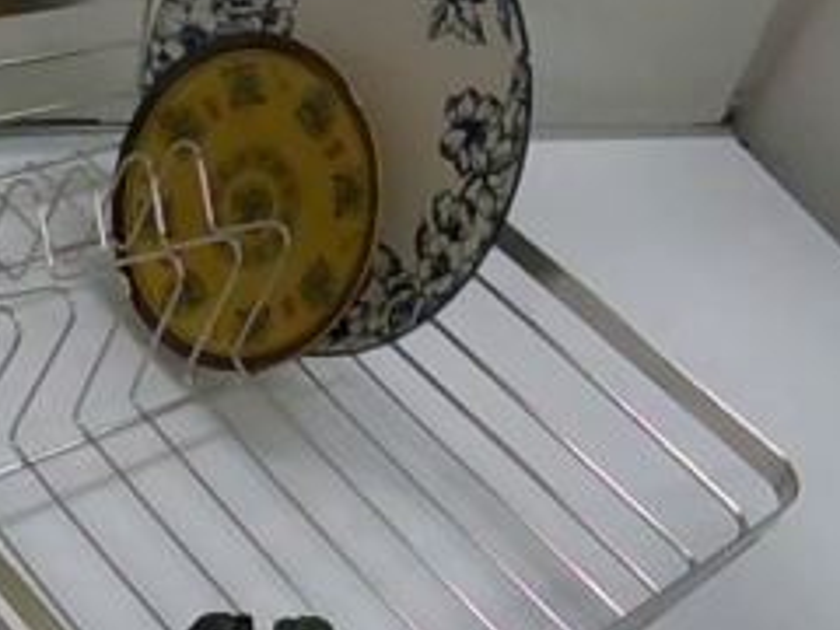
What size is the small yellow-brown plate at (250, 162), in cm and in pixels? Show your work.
Actual size ≈ 14.6 cm
Opposite edges: (245, 36), (245, 365)
Size in the image = 365 − 36 = 329 px
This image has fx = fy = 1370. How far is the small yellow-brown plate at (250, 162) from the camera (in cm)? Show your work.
Depth = focal length × actual size ÷ size in the image = 1370 × 14.6 ÷ 329 = 60.8 cm
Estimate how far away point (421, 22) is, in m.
0.580
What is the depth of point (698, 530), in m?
0.675
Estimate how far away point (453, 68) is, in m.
0.571
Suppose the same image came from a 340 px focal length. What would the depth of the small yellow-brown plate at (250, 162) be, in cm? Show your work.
Depth = focal length × actual size ÷ size in the image = 340 × 14.6 ÷ 329 = 15.1 cm
